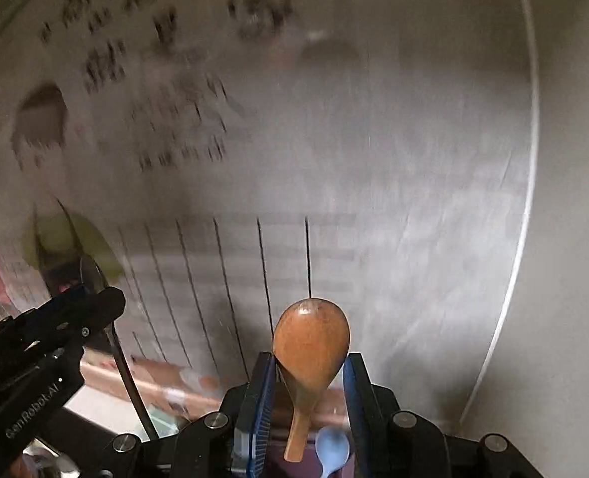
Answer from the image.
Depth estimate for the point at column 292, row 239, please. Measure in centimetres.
26.0 centimetres.

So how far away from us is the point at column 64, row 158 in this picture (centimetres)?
28.5 centimetres.

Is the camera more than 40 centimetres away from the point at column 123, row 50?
No.

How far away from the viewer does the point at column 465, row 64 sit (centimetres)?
17.7 centimetres.

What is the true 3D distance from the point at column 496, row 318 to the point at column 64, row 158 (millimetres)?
499 millimetres.

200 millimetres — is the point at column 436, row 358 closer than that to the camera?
No.

